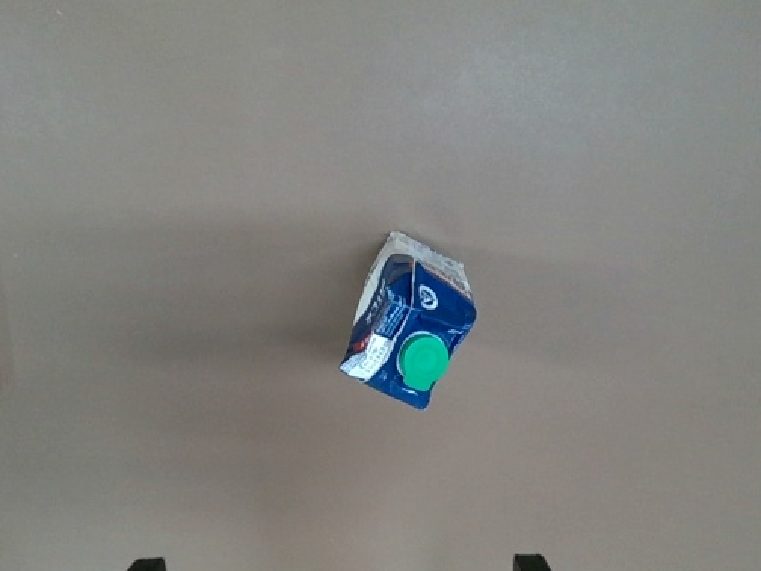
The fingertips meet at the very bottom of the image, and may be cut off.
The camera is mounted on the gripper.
Q: Lateral offset, tool tip to the milk located at (409, 319), in centimeters?
A: 3.2cm to the right
Q: Report the depth value at the milk located at (409, 319). I need it in centimeters.
A: roughly 36.7cm
